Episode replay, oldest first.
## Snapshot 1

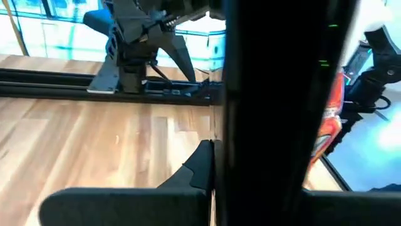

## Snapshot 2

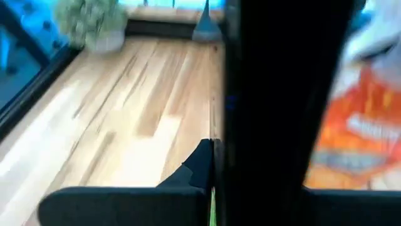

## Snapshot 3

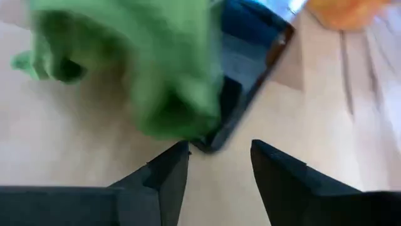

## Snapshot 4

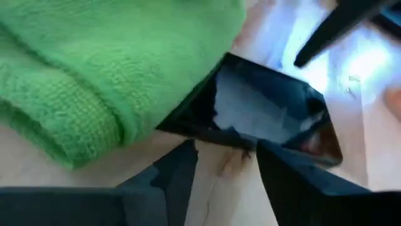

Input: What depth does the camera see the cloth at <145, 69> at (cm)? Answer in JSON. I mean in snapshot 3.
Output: {"value_cm": 8.3}
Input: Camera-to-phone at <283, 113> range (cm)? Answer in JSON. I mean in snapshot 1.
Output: {"value_cm": 4.6}
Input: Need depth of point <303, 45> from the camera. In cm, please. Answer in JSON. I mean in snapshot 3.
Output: {"value_cm": 20.4}
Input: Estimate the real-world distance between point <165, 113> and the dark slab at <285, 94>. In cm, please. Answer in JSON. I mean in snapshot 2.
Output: {"value_cm": 36.1}
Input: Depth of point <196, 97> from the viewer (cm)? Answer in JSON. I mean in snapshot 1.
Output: {"value_cm": 47.0}
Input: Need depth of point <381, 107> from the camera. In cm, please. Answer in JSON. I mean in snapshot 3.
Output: {"value_cm": 19.4}
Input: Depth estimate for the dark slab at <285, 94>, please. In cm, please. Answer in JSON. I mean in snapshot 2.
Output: {"value_cm": 4.3}
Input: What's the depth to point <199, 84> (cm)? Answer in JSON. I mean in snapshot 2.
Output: {"value_cm": 43.5}
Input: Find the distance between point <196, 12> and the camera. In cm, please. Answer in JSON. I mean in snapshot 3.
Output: {"value_cm": 8.2}
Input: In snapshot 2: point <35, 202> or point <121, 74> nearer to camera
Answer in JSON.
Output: {"value": "point <35, 202>"}
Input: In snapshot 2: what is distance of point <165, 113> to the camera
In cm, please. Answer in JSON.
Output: {"value_cm": 39.3}
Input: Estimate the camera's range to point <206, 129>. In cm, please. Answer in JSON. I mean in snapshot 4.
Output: {"value_cm": 11.0}
